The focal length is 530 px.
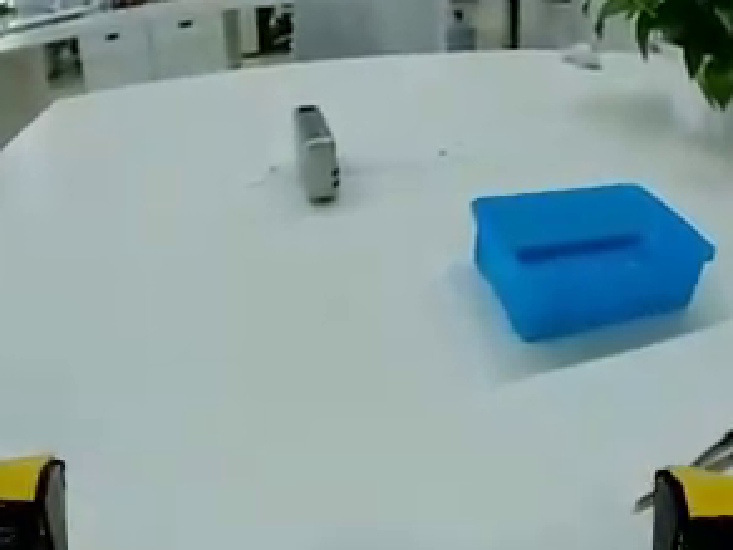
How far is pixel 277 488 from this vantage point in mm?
270

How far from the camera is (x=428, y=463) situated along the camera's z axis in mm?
281

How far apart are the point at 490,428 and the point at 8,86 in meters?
3.497

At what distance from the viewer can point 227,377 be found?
33.9 centimetres

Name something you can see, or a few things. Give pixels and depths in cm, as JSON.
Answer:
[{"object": "bin", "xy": [588, 257], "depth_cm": 42.9}]

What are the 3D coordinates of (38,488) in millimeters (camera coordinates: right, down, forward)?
(-62, 43, 83)

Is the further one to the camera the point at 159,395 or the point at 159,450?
the point at 159,395

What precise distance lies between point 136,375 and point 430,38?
5.004 feet

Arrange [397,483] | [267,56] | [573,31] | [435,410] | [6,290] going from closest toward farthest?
[397,483], [435,410], [6,290], [573,31], [267,56]

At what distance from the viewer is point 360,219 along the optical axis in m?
0.502

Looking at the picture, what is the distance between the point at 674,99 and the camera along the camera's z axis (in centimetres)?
81.6

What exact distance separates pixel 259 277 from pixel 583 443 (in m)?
0.277

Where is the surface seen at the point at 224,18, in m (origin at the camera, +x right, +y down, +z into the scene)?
(-0.704, -1.240, 2.320)

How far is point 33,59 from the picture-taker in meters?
2.763

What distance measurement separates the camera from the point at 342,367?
1.131 ft

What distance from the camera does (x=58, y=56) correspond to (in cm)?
297.0

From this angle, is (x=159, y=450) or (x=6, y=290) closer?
(x=159, y=450)

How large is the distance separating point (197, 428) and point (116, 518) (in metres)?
0.078
